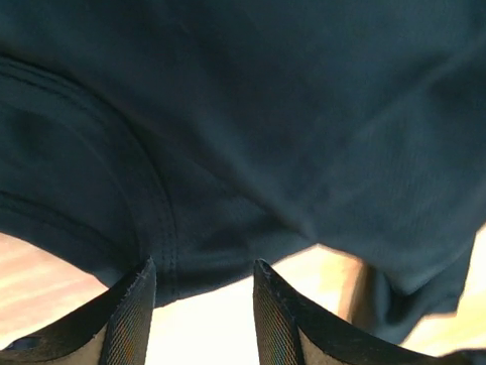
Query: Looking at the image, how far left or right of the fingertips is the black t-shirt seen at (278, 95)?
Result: 25 mm right
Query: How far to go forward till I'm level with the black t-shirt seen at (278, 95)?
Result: 32 mm
